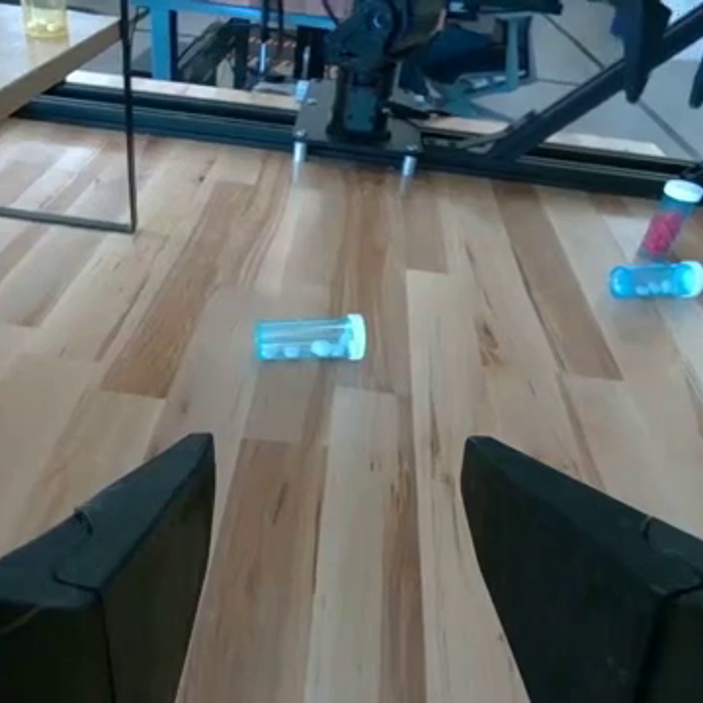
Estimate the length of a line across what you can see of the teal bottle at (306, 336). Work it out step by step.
Physical size ≈ 6.5 cm
Opposite edges: (254, 336), (366, 336)
Size in pixels = 366 − 254 = 112 px
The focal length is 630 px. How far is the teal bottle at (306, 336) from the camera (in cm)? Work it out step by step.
Depth = focal length × physical size ÷ size in pixels = 630 × 6.5 ÷ 112 = 36.6 cm
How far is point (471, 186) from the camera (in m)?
0.607
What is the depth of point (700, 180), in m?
0.615
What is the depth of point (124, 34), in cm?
39.0
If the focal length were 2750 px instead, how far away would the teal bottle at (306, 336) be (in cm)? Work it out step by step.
Depth = focal length × physical size ÷ size in pixels = 2750 × 6.5 ÷ 112 = 159.6 cm
